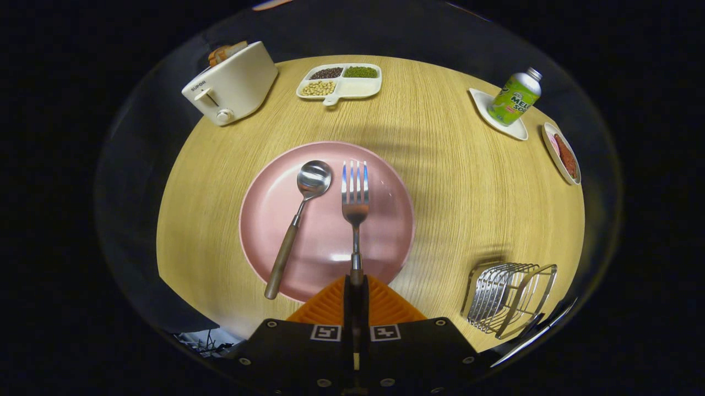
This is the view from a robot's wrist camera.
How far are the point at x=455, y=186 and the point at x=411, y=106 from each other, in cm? That's roughly 16.8 cm.
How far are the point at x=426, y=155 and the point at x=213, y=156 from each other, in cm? That's roughly 37.5 cm.
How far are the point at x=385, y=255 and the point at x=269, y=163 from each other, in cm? That's roughly 18.5 cm.
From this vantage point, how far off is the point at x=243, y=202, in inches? The point at x=243, y=202 sits about 7.5 in away.
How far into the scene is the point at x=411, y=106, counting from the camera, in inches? Around 9.8 in.
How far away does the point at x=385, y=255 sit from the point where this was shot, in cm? 18.9 cm from the camera.
